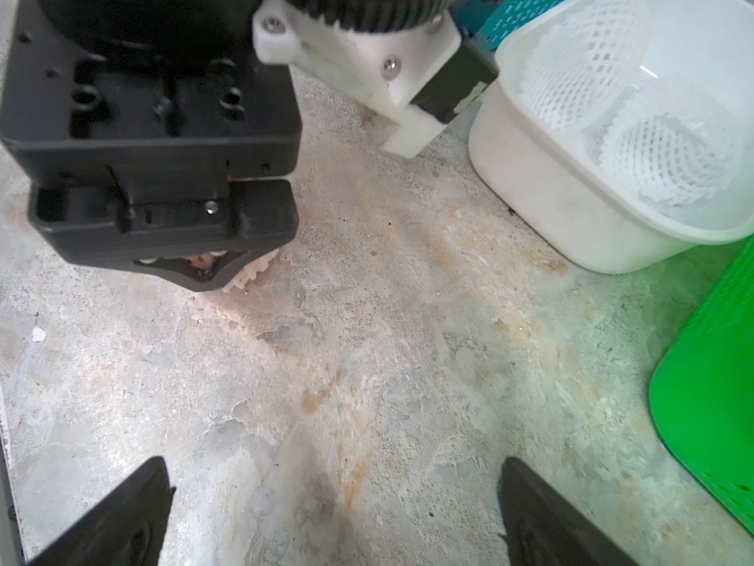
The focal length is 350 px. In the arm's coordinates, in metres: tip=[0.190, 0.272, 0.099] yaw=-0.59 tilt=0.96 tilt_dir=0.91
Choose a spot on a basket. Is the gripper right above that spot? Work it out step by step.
Basket: at (730, 390)
Spot straight below the gripper: (311, 475)
Gap right in the image ≈ 0.176 m
Gap up in the image ≈ 0.031 m
Image right, in the arm's axes = (cos(yaw), sin(yaw)) = (cos(-0.59), sin(-0.59)) = (0.831, -0.556)
Image up, in the arm's axes = (-sin(yaw), cos(yaw)) = (0.556, 0.831)
Move = gap right × image right + gap up × image up = 0.176 × (0.831, -0.556) + 0.031 × (0.556, 0.831) = (0.163, -0.072) m
Target = tip + move = (0.190, 0.272) + (0.163, -0.072) = (0.353, 0.200) m
Length of the move = √(0.163² + (-0.072)²) = 0.178 m
Lined up (within 0.02 m)? 0.178 ≥ 0.02, so no
